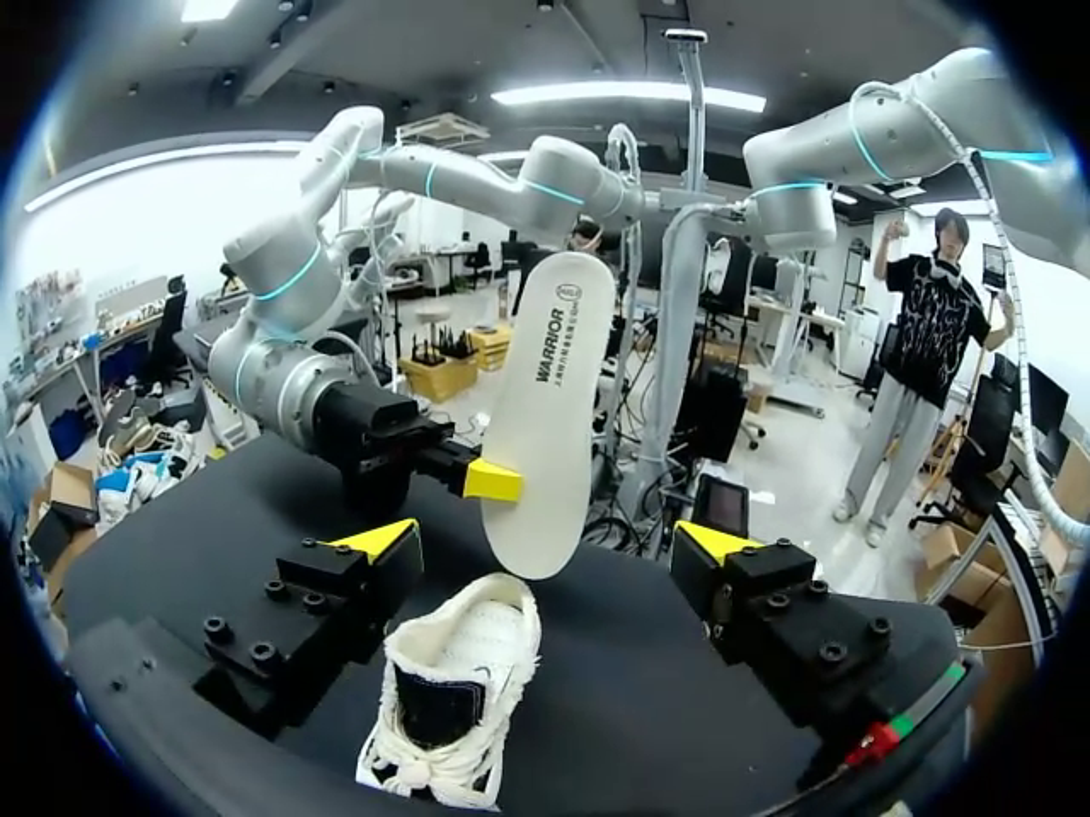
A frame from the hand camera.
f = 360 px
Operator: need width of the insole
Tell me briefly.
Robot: 7 cm or so.
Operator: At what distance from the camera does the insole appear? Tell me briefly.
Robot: Maybe 25 cm.
